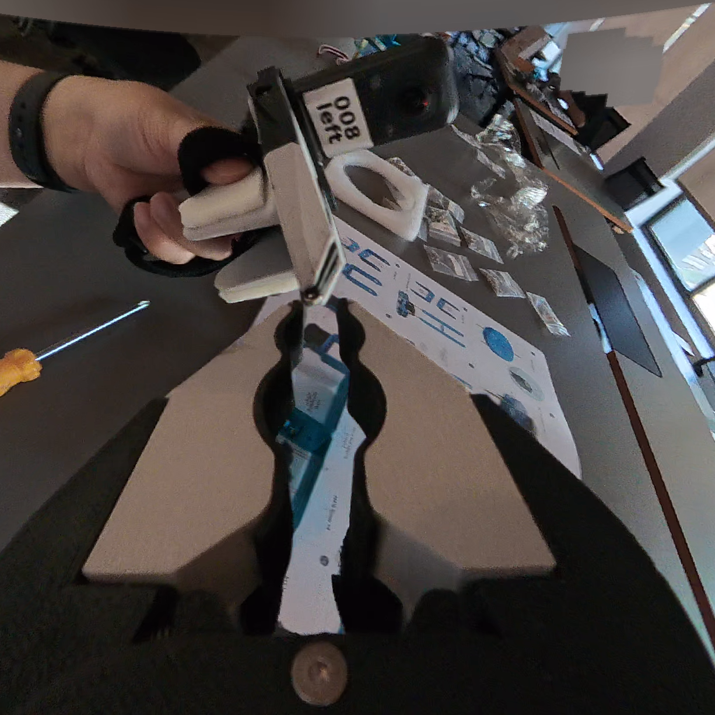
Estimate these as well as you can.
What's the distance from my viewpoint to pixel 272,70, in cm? 20.7
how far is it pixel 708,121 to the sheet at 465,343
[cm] 562.4
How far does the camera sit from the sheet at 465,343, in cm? 44.4
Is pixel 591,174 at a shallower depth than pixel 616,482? No
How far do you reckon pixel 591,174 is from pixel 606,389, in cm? 334.7
